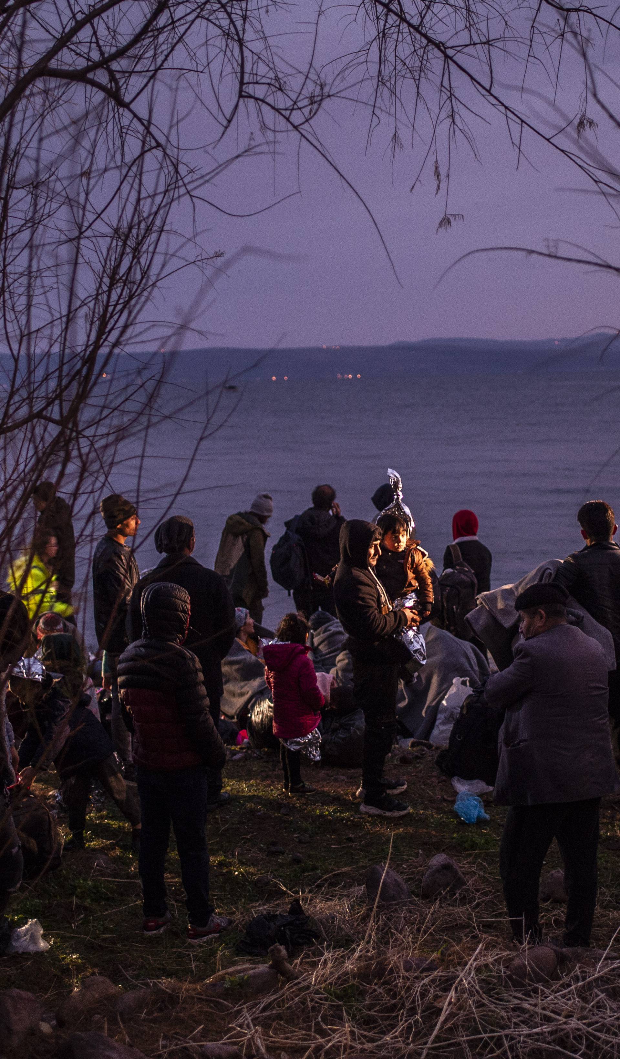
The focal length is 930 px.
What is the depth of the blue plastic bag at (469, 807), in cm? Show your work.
Opposite edges: (457, 794), (488, 819)
Physical size ≈ 25.3 cm
Apparent size = √((488 - 457)² + (819 - 794)²) = 40 px
Depth = focal length × physical size / apparent size = 930 × 25.3 / 40 = 588.2 cm
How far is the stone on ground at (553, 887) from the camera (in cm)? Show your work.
Opposite edges: (558, 868), (558, 902)
Physical size ≈ 17.0 cm
Apparent size = 902 - 868 = 34 px
Depth = focal length × physical size / apparent size = 930 × 17.0 / 34 = 465.0 cm
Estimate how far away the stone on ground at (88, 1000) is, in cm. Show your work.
Opposite edges: (57, 1023), (116, 985)
Physical size ≈ 26.2 cm
Apparent size = √((116 - 57)² + (1023 - 985)²) = 70 px
Depth = focal length × physical size / apparent size = 930 × 26.2 / 70 = 348.1 cm
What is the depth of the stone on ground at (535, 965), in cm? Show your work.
Opposite edges: (508, 965), (558, 965)
Physical size ≈ 19.3 cm
Apparent size = 558 - 508 = 50 px
Depth = focal length × physical size / apparent size = 930 × 19.3 / 50 = 359.0 cm
